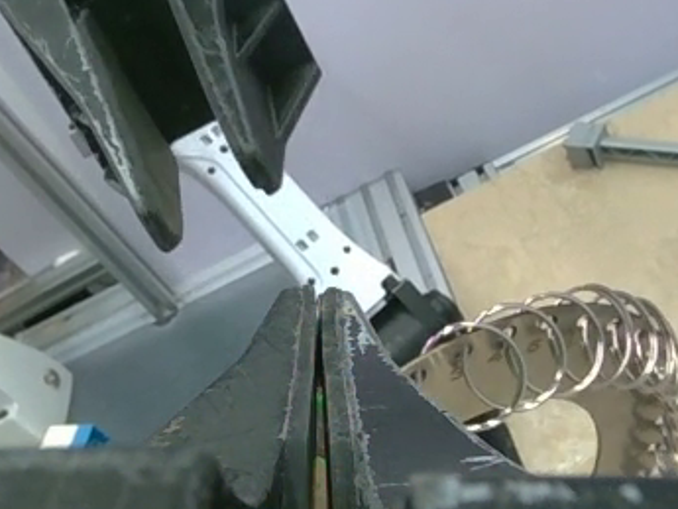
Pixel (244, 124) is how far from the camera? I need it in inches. It's about 7.6 in away.
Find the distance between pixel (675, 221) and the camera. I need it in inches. Roughly 28.9 in from the viewpoint.
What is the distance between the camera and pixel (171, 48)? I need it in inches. Roughly 9.9 in from the viewpoint.
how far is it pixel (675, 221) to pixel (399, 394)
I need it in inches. It comes to 27.5 in.
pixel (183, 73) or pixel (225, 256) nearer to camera pixel (183, 73)
